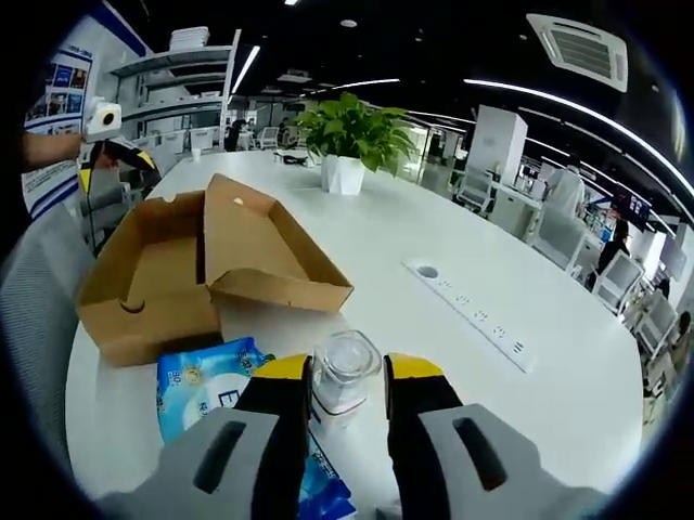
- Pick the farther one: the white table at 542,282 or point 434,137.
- Point 434,137
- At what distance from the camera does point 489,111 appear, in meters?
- ~4.040m
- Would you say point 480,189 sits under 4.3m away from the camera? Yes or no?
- Yes
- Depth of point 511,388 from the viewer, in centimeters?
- ~19.6cm
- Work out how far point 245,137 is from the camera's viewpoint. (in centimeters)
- ~470.9cm
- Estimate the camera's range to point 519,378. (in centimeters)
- ~20.7cm
